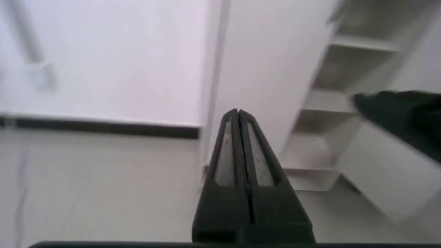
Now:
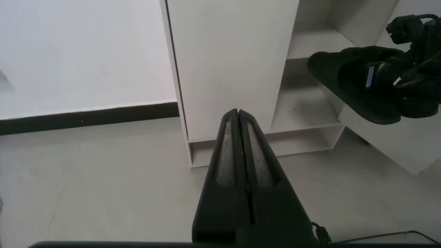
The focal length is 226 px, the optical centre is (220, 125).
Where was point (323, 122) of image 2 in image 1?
[322, 167]
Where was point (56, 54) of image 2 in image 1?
[106, 70]
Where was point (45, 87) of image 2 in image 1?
[87, 94]
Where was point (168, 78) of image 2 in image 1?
[194, 105]
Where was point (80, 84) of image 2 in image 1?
[118, 97]
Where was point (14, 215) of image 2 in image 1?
[37, 204]
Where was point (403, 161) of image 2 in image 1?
[386, 213]
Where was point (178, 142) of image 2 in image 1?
[192, 161]
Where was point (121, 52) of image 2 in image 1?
[161, 77]
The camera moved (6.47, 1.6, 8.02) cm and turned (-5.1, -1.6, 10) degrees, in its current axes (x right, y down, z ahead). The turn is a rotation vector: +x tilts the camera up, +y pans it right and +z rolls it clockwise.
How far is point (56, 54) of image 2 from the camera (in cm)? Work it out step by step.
Match in image 1: (106, 70)
Lens distortion: small
Without the rotation = (106, 70) rotated by (5.1, 1.6, -10) degrees = (102, 70)
Shift in x = 102 - 56 = 46 px
Pixels from centre = 102 - 220 = -118 px
Depth = (focal length · move right - pixels from centre · move ahead) / shift = (226 · 6.47 - (-118) · 8.02) / 46 = (1462.22 - (-946.36)) / 46 = 2408.58 / 46 = 52.4 cm
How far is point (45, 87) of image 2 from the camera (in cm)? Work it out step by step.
Match in image 1: (87, 94)
Lens distortion: small
Without the rotation = (87, 94) rotated by (5.1, 1.6, -10) degrees = (89, 97)
Shift in x = 89 - 45 = 44 px
Pixels from centre = 89 - 220 = -131 px
Depth = (focal length · move right - pixels from centre · move ahead) / shift = (226 · 6.47 - (-131) · 8.02) / 44 = (1462.22 - (-1050.62)) / 44 = 2512.84 / 44 = 57.1 cm
